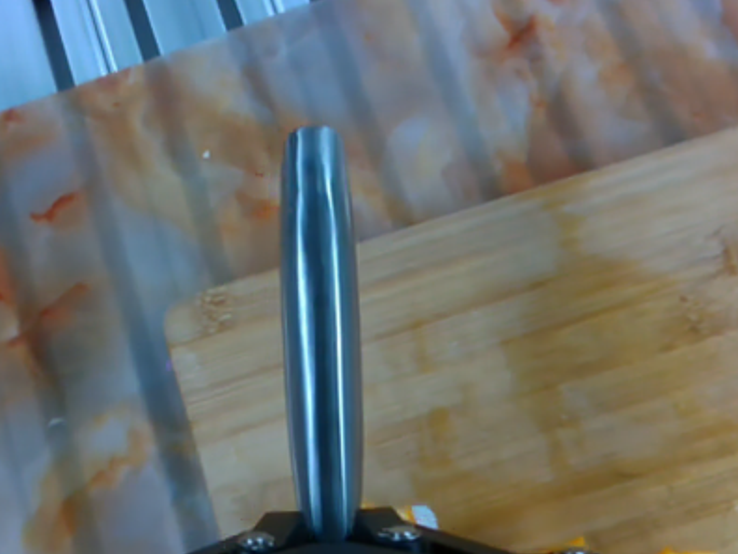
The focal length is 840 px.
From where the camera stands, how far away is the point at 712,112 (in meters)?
0.372

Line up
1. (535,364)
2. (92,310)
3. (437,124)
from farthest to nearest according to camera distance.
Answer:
(437,124), (92,310), (535,364)

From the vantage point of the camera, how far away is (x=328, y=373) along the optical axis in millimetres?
149

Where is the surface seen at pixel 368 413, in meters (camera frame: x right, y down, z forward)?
(0.000, 0.052, 0.320)

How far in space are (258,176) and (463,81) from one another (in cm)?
10.0

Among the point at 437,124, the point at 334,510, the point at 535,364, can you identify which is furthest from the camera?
the point at 437,124

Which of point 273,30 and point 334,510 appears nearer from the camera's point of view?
point 334,510

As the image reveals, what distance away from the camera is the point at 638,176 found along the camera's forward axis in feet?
1.138

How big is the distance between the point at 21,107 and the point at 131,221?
7.6 centimetres

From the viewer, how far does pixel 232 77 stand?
1.245ft

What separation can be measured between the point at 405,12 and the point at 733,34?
0.145 m

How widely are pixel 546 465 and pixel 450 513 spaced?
0.133 ft

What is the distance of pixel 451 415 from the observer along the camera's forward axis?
1.049 feet

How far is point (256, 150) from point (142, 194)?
5.3 cm

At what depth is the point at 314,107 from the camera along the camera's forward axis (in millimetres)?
375

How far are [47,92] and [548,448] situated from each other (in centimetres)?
26.7

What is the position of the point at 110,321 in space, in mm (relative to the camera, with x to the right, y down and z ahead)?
(-108, 19, 348)

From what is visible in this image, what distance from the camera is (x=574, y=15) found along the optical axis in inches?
15.21

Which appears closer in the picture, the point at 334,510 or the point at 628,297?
the point at 334,510

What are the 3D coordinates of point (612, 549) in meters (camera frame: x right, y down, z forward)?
(0.088, 0.098, 0.306)

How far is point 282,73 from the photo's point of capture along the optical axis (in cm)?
38.0

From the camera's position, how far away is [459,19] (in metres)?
0.386

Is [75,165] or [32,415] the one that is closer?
[32,415]
